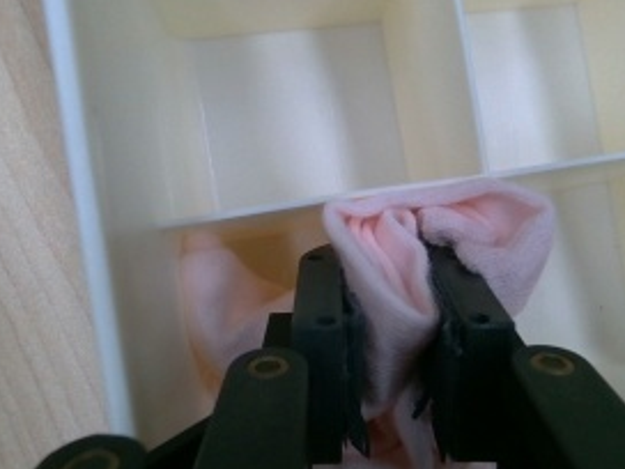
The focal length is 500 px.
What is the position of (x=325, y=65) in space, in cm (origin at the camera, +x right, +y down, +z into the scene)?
(0.4, -4.9, 14.8)

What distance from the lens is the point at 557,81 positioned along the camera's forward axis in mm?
155

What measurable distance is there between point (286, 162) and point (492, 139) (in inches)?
2.53

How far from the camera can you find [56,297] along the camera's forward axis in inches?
5.38

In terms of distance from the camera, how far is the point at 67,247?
5.43 inches

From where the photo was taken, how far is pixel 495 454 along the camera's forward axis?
74 millimetres

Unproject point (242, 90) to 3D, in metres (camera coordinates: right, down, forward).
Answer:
(-0.020, -0.041, 0.145)

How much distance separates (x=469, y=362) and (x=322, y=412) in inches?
0.90

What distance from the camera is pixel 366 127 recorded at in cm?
14.8

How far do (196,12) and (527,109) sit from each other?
10.2 cm

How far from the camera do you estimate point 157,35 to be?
0.144m

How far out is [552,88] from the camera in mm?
155

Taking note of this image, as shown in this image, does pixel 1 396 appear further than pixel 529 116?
No

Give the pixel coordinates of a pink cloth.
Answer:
(394, 265)

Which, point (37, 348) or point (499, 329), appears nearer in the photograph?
point (499, 329)

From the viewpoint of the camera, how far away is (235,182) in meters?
0.143

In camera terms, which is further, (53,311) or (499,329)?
(53,311)

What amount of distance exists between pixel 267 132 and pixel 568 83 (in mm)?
97
